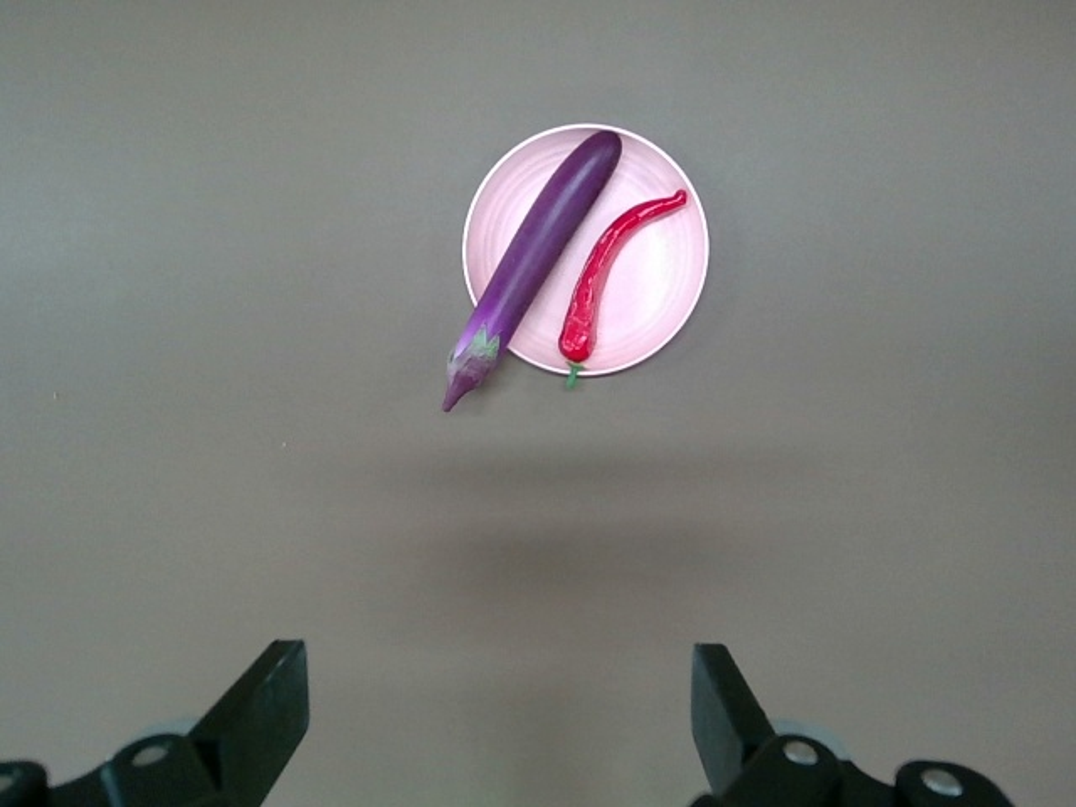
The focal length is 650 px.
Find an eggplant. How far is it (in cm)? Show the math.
Location: (574, 189)
Endpoints: (442, 405), (606, 131)
Span in pixels = √((606 - 442)² + (405 - 131)²) = 319 px
Physical span ≈ 24.9 cm
Depth = focal length · physical span / span in pixels = 650 · 24.9 / 319 = 50.7 cm
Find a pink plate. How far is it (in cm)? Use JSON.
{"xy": [659, 269], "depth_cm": 52.8}
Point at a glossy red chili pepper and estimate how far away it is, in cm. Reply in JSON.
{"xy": [580, 320], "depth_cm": 51.8}
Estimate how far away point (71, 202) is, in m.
0.557
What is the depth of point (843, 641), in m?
0.568
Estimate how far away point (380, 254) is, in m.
0.547
